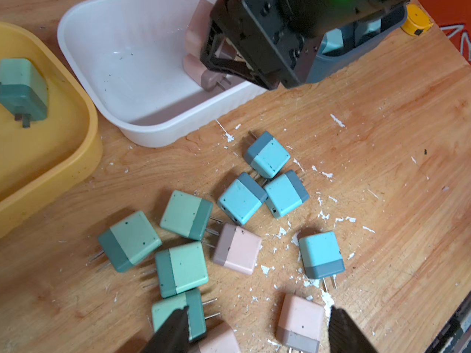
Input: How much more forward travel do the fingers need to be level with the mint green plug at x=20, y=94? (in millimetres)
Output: 189 mm
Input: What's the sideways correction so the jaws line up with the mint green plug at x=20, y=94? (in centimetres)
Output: left: 22.9 cm
